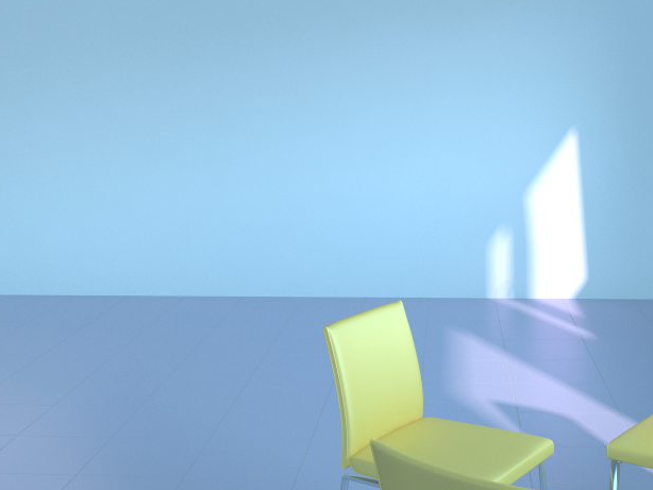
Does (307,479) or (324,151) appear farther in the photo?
(324,151)

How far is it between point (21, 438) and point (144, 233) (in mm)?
2518

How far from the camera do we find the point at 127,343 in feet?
16.2

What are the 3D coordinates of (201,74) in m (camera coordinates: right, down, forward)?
(-0.77, -1.05, 5.81)

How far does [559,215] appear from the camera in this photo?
5560mm

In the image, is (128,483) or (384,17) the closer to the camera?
(128,483)

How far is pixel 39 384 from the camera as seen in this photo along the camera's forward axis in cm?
431

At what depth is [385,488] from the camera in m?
1.66

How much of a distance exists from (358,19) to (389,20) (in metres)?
0.18

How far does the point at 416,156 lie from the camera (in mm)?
5653

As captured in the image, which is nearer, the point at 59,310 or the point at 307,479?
the point at 307,479

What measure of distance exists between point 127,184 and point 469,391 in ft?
9.51

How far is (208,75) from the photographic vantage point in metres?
5.80

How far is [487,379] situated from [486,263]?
5.20 feet

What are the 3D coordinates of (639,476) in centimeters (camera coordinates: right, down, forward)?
(102, 76, 312)

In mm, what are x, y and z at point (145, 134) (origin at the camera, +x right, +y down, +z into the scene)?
(-1142, -696, 5901)

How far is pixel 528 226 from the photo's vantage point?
5.59 meters

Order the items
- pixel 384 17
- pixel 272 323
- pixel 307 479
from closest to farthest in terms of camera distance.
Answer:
pixel 307 479 → pixel 272 323 → pixel 384 17

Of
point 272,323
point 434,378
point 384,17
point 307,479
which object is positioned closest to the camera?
point 307,479

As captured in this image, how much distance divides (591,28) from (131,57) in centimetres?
278

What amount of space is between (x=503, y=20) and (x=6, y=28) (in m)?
3.11

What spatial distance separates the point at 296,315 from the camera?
5439mm

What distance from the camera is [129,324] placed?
5352 millimetres
